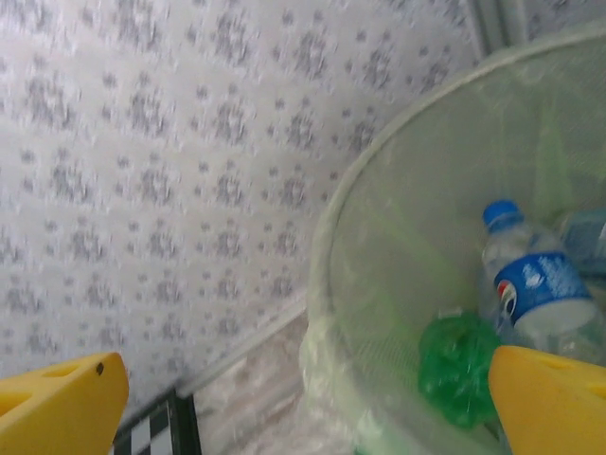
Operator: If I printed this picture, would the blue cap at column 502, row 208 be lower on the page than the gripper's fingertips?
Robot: No.
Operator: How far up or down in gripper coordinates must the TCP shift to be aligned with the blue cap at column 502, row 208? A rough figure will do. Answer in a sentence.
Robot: You'd move 5 centimeters down.
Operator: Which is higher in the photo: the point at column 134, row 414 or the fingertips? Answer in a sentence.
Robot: In the photo, the fingertips appear higher than the point at column 134, row 414.
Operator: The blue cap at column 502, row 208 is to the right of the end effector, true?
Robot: yes
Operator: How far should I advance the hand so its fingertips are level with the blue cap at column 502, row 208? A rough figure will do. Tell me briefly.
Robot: Looks like 24 centimeters.
